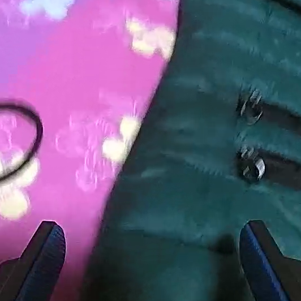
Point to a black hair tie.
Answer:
(0, 147)

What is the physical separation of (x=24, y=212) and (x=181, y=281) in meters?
0.075

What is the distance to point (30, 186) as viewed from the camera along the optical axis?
0.507 feet

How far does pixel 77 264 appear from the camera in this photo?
14.3 centimetres

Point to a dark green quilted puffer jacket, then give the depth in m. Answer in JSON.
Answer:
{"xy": [295, 108], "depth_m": 0.200}

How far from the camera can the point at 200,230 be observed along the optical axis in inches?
5.27

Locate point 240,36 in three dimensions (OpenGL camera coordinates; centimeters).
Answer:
(6.1, 7.7, -22.0)

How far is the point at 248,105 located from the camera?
187 millimetres

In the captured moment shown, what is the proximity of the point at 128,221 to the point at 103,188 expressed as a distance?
3.9 cm

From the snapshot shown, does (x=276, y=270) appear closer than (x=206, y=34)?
Yes

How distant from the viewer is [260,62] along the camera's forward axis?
213mm

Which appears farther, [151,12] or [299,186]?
[151,12]

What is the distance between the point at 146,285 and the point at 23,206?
0.068 metres

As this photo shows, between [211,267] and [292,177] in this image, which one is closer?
[211,267]

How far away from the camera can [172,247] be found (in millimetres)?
127

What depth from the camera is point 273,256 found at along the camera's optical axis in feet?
0.302

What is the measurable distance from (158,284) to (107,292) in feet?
0.060

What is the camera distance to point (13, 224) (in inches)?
5.64

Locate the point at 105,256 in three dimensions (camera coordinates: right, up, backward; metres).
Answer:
(-0.017, -0.039, -0.123)
